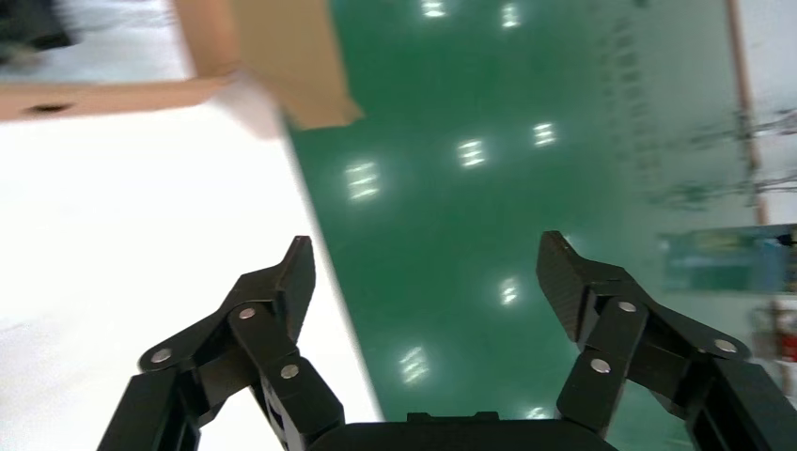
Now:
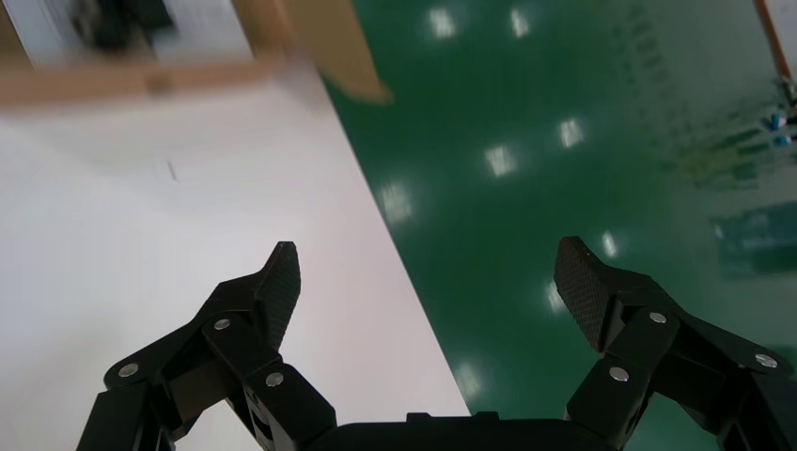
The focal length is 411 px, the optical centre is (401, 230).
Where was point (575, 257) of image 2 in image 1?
on the gripper
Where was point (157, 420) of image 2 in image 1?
on the gripper
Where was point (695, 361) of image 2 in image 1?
on the gripper
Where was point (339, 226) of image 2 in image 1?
hidden
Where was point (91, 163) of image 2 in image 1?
out of view
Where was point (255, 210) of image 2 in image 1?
hidden
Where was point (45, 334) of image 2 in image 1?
out of view
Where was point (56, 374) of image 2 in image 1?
out of view
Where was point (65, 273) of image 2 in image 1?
out of view
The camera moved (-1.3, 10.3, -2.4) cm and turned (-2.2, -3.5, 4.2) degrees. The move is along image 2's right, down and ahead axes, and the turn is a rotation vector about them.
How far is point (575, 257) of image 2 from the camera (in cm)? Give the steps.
Same point in image 1: it moves with the camera, so can't triangulate
Estimated depth ≈ 13.5 cm
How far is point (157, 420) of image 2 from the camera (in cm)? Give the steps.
Same point in image 1: it moves with the camera, so can't triangulate
Estimated depth ≈ 8.3 cm
